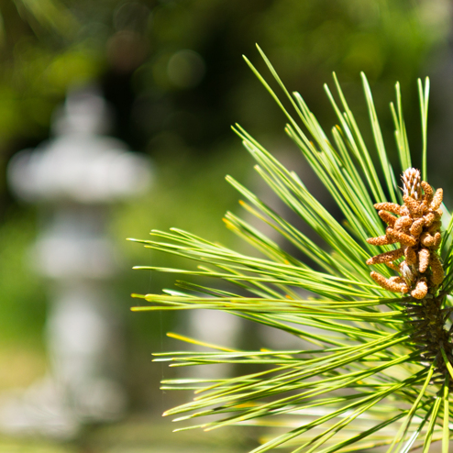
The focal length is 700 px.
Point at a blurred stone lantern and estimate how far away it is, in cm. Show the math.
Location: (76, 268)
Endpoints: (65, 435), (84, 91)
Apparent span = √((84 − 65)² + (435 − 91)²) = 345 px
True span ≈ 148.0 cm
Distance from the camera = focal length × true span / apparent span = 700 × 148.0 / 345 = 300.3 cm
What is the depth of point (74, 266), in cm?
294.4
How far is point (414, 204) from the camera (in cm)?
66.2
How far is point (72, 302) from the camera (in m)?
3.007
